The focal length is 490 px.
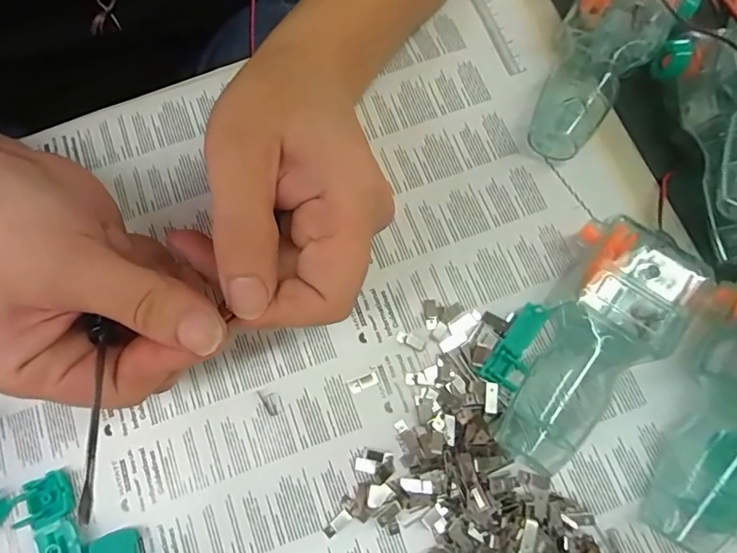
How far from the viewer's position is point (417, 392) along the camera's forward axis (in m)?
0.238

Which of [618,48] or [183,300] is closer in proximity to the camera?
[183,300]

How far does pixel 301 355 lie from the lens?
240 mm

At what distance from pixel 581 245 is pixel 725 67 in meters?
0.105

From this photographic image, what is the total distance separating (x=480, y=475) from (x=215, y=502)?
0.395 feet

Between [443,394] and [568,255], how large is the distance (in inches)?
3.76

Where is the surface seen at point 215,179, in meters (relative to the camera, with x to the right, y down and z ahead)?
(-0.055, -0.035, 0.174)

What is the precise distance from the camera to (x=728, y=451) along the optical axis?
0.763 feet

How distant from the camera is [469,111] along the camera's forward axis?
28.0 centimetres

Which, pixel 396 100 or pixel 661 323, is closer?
pixel 661 323

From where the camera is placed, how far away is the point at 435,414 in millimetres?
233

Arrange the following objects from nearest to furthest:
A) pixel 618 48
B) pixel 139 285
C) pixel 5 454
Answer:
pixel 139 285 → pixel 5 454 → pixel 618 48

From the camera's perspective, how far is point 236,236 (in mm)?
171

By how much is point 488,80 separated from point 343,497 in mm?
233

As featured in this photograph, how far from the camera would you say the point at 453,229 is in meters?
0.262

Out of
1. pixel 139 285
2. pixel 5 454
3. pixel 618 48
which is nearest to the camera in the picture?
pixel 139 285

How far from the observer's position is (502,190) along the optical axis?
26.8cm

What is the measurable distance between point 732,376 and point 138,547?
27.1 centimetres

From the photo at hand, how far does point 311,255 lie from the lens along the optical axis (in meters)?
0.178

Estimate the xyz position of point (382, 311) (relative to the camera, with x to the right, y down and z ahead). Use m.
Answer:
(0.007, 0.018, 0.248)

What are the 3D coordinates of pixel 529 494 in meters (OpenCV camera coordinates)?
(0.070, 0.096, 0.224)

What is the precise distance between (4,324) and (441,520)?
19.3 cm

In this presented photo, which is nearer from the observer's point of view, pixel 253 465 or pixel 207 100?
pixel 253 465
